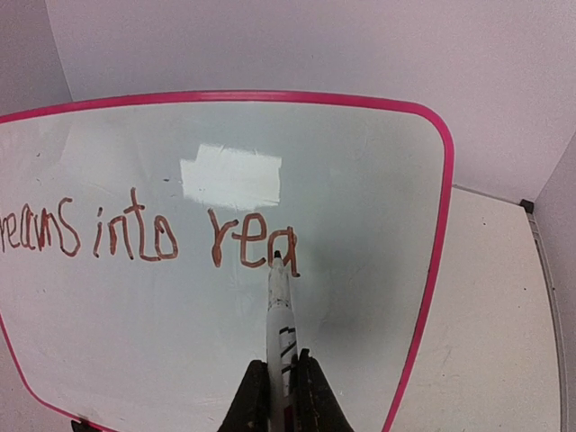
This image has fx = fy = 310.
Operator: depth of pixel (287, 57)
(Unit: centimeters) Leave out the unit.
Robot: 47.6
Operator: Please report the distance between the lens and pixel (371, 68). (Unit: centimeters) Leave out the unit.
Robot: 44.4
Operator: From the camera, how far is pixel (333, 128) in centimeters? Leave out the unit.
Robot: 15.6
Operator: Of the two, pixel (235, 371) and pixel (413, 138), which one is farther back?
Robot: pixel (235, 371)
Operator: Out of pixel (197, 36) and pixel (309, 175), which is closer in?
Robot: pixel (309, 175)
